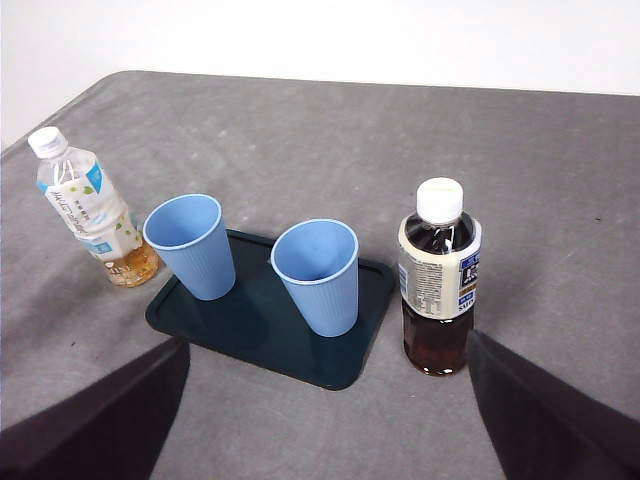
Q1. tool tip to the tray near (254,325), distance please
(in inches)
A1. 15.2in

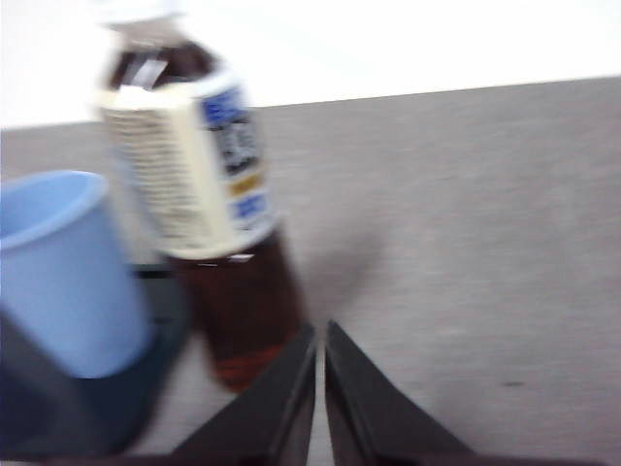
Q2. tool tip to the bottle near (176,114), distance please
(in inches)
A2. 3.9in

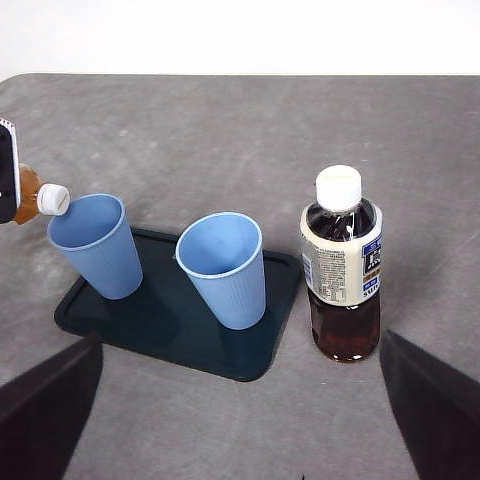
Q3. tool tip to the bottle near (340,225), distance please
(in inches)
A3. 8.2in

